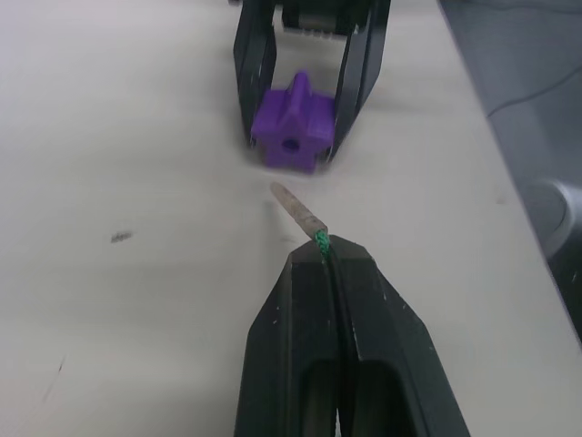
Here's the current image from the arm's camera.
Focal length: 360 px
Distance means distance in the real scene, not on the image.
need distance point (259, 207) to point (332, 114)
Answer: Around 4.7 centimeters.
Could you work out the distance between point (319, 224) and point (312, 107)?
Answer: Around 6.4 centimeters.
Quick one: depth of point (295, 81)?
Answer: Around 14.7 centimeters.
Straight-line distance, point (295, 81) to point (419, 340)?
Answer: Around 11.6 centimeters.
Range to point (319, 224)?
Answer: Around 10.1 centimeters.
From this vantage point, how far off is point (419, 340)?
Answer: Around 6.3 centimeters.
